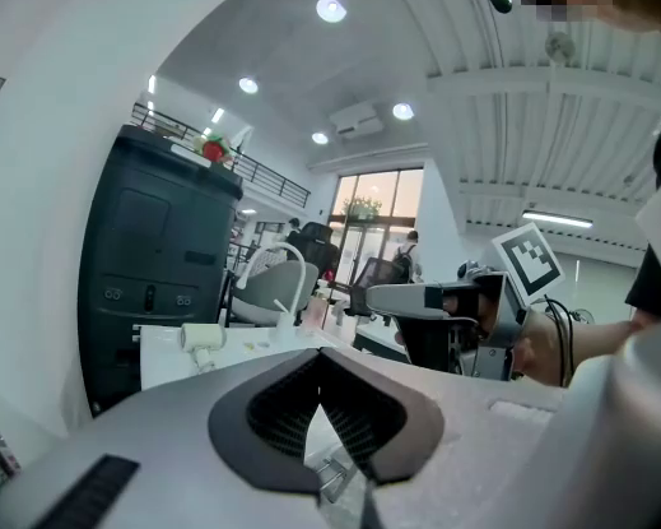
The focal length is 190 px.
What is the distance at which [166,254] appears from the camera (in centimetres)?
49.8

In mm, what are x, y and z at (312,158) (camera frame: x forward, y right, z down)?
(6636, -654, -4018)

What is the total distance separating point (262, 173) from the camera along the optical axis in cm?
583.9

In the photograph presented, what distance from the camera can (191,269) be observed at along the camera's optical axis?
1.914 feet

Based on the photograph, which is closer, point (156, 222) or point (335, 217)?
point (156, 222)

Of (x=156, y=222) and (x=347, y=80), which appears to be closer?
(x=156, y=222)

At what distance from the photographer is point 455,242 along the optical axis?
415.2cm

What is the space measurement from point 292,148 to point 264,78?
277.0 cm

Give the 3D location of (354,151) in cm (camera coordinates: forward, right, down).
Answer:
(568.2, 83.0, -371.9)

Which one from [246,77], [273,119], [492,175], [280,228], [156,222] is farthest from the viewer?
[280,228]

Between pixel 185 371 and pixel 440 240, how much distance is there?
201.36 inches

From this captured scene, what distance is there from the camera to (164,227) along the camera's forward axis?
47.9 centimetres

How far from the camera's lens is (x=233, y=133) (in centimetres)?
473.1

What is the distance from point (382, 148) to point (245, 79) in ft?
14.14

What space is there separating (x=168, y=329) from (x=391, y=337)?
1158mm

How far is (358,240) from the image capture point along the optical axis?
20.457ft

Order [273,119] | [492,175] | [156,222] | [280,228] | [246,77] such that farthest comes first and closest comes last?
[280,228]
[273,119]
[246,77]
[492,175]
[156,222]

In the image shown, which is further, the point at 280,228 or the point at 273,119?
the point at 280,228

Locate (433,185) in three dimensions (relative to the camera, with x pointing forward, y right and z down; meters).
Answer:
(4.556, 2.776, -2.065)

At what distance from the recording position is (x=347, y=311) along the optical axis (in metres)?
1.90

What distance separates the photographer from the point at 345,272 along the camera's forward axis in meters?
6.40

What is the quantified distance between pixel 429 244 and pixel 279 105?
563.9 centimetres

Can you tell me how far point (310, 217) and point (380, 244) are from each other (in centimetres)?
296.9
